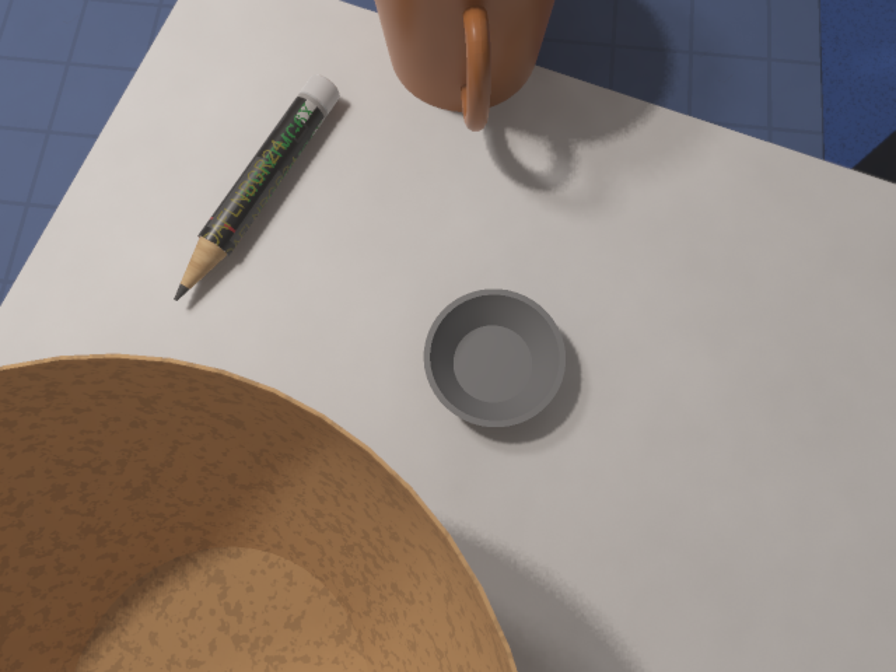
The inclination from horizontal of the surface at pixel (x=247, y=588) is 0 degrees.
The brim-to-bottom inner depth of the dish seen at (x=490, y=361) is 1.5 centimetres.
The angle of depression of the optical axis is 75 degrees.
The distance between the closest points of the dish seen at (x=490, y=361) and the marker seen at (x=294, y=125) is 10.4 centimetres.
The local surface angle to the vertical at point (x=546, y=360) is 36 degrees.
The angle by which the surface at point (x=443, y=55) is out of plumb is 4 degrees.
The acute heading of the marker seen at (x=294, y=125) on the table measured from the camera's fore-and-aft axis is 32 degrees.
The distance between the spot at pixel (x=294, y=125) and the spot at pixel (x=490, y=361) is 15.0 centimetres.
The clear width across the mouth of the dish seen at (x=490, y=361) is 5.7 centimetres.
